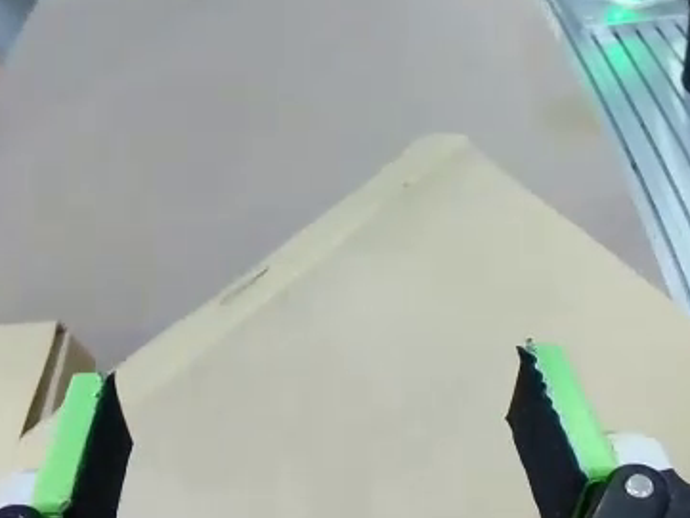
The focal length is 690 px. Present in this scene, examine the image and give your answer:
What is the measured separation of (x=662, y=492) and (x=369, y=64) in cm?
53.4

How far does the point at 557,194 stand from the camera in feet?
1.50

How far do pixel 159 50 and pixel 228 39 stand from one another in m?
0.07

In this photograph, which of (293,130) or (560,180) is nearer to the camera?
(560,180)

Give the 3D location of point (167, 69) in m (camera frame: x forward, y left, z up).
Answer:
(0.635, 0.170, 0.182)

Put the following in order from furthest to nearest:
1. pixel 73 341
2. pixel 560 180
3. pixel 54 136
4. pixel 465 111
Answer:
pixel 54 136
pixel 465 111
pixel 560 180
pixel 73 341

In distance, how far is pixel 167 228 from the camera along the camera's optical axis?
49.8 centimetres

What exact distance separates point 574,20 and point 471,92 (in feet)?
1.20

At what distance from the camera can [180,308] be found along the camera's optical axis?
450mm

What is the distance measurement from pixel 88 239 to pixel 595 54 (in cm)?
60.1

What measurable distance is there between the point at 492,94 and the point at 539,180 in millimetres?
101

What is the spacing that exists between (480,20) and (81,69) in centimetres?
40.9

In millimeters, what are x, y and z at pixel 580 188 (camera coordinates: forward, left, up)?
(458, -162, 46)

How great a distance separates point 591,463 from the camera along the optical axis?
0.339 ft

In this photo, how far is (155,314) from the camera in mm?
448

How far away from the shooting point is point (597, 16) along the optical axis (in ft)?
2.62

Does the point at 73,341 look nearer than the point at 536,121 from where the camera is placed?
Yes

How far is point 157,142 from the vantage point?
0.57m

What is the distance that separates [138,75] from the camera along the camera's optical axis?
0.64m

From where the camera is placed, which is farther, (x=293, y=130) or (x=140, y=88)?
(x=140, y=88)

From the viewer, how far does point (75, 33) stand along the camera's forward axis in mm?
722

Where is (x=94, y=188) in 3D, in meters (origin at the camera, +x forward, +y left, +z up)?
(0.543, 0.206, 0.057)

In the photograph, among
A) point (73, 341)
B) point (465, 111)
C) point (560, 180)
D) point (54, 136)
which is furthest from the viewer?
point (54, 136)
